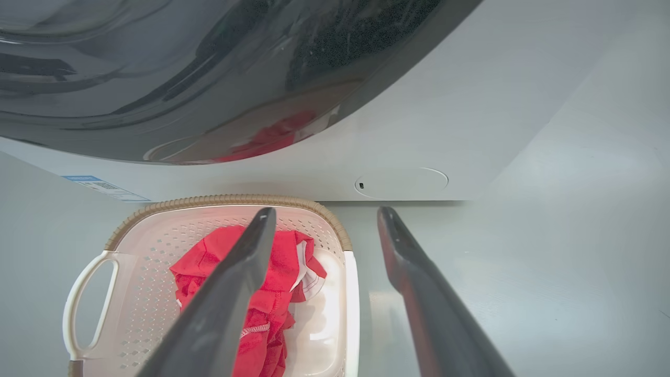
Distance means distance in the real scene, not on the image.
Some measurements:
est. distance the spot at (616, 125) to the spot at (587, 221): 17.1 centimetres
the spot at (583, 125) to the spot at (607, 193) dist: 11.5 centimetres
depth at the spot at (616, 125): 36.6 centimetres
